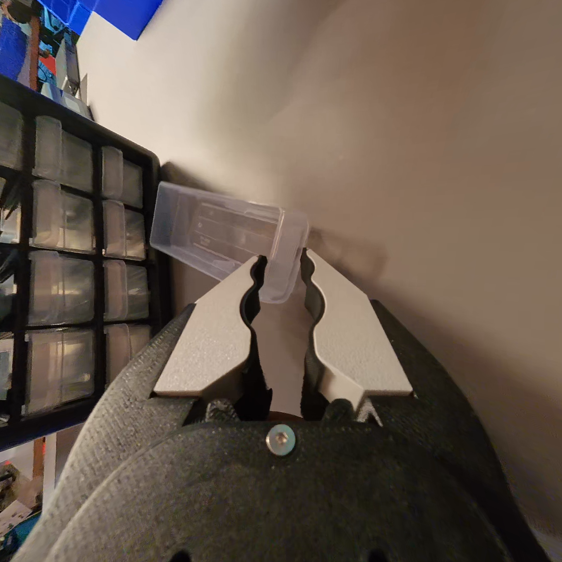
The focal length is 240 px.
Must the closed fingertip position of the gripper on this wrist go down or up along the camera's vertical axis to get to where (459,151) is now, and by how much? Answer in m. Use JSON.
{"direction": "up", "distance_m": 0.051}

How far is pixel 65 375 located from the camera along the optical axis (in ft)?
0.575

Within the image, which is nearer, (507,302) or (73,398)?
(507,302)

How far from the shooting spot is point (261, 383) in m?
0.180

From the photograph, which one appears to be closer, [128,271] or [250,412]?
[250,412]

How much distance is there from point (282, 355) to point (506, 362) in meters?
0.123

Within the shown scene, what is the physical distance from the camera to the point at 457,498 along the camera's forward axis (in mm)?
43

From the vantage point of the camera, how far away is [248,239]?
0.200 m

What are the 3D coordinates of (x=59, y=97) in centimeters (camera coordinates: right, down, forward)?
(-37.0, -30.6, 39.4)

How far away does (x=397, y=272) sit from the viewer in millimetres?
135

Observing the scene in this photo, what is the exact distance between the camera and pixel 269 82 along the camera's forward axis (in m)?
0.199

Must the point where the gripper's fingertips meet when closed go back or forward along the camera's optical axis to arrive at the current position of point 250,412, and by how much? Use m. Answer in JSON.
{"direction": "forward", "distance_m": 0.022}

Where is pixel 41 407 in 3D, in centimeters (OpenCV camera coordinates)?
(-16.1, 8.5, 15.9)

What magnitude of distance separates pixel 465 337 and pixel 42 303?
0.273m

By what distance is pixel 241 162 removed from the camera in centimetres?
21.2

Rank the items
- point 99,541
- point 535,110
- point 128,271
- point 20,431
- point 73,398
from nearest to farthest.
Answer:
point 99,541 < point 535,110 < point 20,431 < point 73,398 < point 128,271

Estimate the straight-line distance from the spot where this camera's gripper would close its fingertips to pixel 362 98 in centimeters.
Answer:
11.5

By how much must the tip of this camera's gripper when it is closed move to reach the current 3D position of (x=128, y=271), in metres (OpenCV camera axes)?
(-0.150, 0.007, 0.078)

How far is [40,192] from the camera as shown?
188 millimetres

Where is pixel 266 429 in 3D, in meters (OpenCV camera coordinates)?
(-0.003, 0.033, 0.052)

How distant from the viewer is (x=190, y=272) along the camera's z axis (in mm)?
241

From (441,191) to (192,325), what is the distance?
14.0 cm

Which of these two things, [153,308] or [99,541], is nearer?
[99,541]

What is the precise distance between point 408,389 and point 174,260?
0.832ft

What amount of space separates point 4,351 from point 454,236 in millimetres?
283

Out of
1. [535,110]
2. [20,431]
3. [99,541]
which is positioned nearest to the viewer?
[99,541]

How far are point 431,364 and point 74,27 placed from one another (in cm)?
91.8
